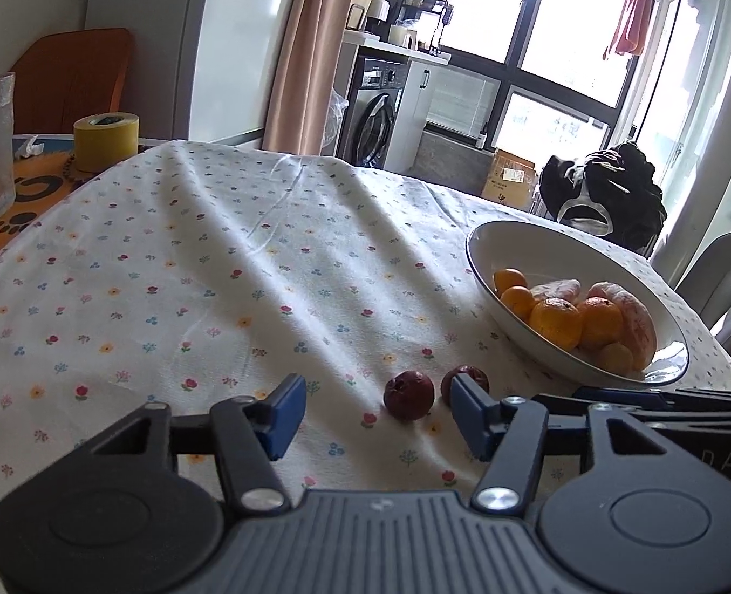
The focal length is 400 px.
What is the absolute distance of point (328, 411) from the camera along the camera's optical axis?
0.605 feet

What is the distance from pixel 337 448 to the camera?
17.1 centimetres

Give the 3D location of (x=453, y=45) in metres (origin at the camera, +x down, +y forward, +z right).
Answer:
(-1.773, 2.375, 0.607)

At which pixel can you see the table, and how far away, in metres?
(196,251), 0.262 metres

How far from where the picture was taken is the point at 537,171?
8.161 feet

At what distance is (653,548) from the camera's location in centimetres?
3.9

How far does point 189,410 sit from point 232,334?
56mm

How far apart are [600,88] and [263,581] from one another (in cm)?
293.1

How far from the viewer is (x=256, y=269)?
24.9 centimetres

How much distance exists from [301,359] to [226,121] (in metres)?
0.942

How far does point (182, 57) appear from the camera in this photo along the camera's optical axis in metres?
0.725

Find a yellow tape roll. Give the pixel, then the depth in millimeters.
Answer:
(106, 140), 335 millimeters

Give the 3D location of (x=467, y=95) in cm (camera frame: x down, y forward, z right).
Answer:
(-142.5, 252.5, 71.5)

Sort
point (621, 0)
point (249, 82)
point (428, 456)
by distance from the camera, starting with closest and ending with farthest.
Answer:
point (428, 456), point (249, 82), point (621, 0)

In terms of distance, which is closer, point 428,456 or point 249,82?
point 428,456

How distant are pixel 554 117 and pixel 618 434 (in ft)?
9.421

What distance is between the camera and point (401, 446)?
0.176 metres

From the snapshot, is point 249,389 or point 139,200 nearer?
point 249,389

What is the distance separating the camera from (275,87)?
1.031 metres
